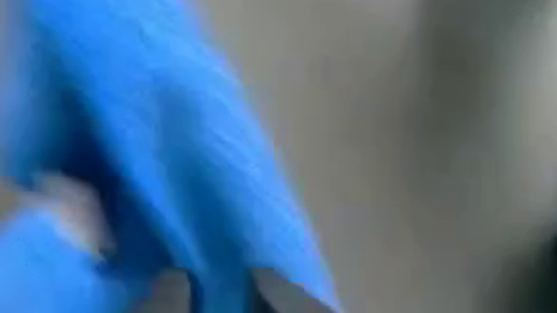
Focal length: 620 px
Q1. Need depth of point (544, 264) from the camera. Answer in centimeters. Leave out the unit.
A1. 26.0

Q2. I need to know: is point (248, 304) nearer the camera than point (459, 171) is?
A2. Yes.

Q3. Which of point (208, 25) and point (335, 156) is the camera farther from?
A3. point (208, 25)

